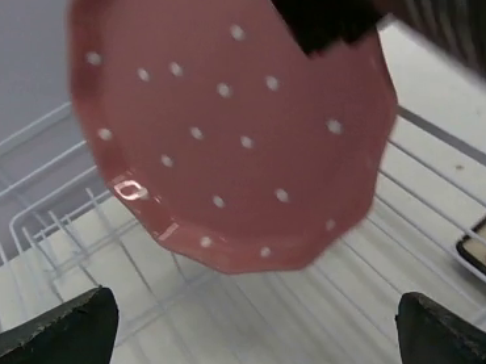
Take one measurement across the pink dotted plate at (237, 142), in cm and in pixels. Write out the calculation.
Real size: about 19.4 cm
Edge pixels: (71, 3), (368, 209)
Size in pixels = sqrt((368 - 71)^2 + (209 - 3)^2) = 361 px
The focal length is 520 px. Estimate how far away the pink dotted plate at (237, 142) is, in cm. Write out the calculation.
Distance = focal length * real size / size in pixels = 520 * 19.4 / 361 = 27.9 cm
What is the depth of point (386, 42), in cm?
58.4
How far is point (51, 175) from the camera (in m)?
0.502
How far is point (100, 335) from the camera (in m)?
0.140
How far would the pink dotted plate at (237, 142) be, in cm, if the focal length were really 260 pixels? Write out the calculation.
Distance = focal length * real size / size in pixels = 260 * 19.4 / 361 = 14.0 cm
